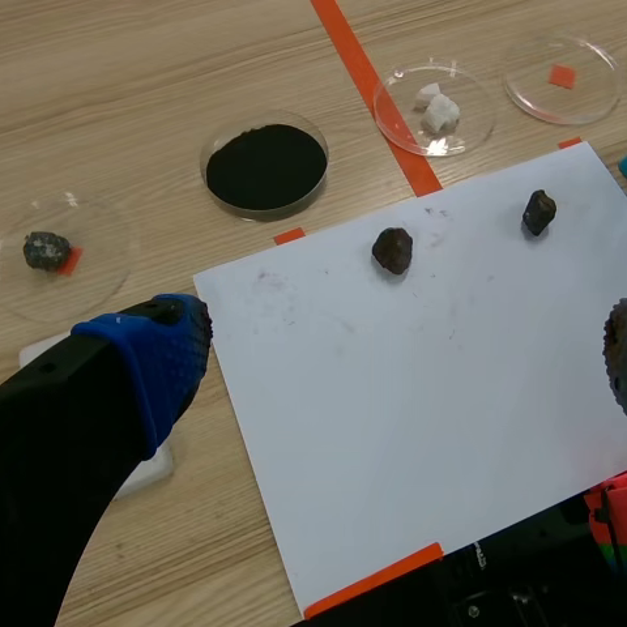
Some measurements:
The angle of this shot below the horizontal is 65°.
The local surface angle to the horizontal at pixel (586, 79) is 0°.
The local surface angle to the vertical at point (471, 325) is 90°.
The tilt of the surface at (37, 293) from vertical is 90°.
